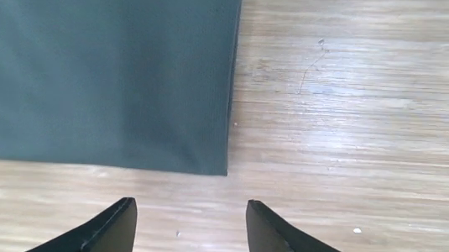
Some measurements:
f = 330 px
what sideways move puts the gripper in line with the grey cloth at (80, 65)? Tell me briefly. For the grey cloth: 6 cm left.
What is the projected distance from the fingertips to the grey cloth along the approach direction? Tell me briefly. 7 cm more.
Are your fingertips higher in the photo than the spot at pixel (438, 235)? Yes.
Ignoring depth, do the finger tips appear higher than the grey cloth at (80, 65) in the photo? No.
